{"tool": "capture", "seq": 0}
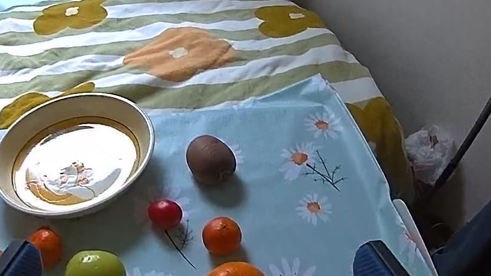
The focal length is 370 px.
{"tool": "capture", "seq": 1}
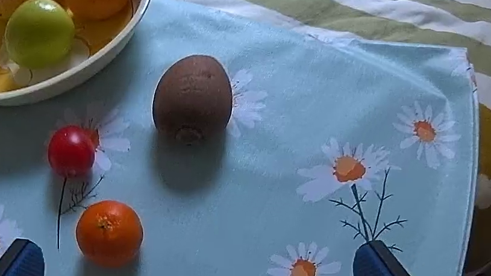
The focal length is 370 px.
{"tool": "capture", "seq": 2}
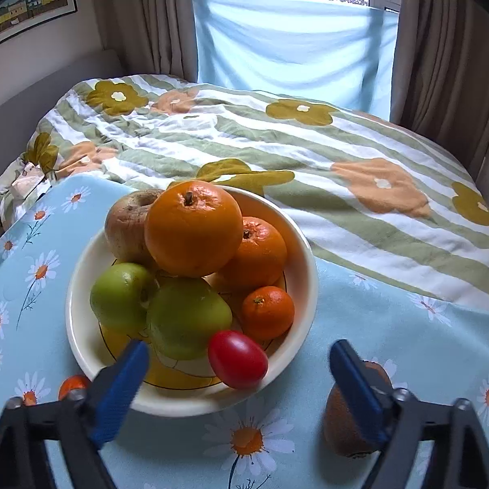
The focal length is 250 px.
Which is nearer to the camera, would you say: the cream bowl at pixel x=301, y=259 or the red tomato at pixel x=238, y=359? The red tomato
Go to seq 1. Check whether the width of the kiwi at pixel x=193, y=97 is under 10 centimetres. Yes
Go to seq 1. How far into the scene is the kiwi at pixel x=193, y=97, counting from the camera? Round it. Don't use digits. Twenty-two centimetres
